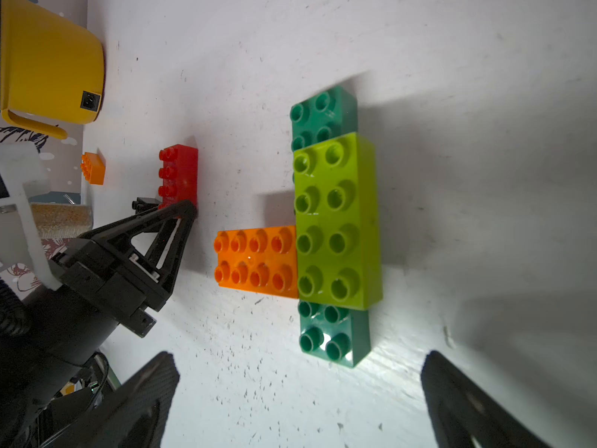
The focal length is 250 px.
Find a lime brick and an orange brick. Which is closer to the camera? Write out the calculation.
Lime brick: pixel (338, 221), depth ≈ 10.4 cm
Orange brick: pixel (256, 258), depth ≈ 13.6 cm
Depths: 10.4 < 13.6
Closer: lime brick
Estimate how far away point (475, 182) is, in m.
0.103
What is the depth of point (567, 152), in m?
0.087
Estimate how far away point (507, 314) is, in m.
0.098
